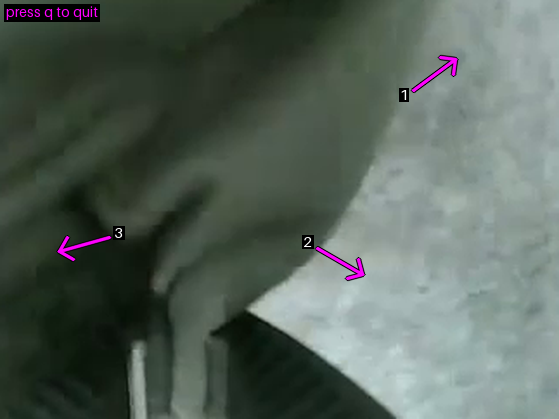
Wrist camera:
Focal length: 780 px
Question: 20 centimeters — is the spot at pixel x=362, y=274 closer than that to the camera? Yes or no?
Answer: yes

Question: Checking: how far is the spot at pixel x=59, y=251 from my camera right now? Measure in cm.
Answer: The camera depth at the spot at pixel x=59, y=251 is 14 centimeters.

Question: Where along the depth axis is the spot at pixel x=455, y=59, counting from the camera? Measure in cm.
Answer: Judging by eye, the spot at pixel x=455, y=59 is 14 centimeters from the camera.

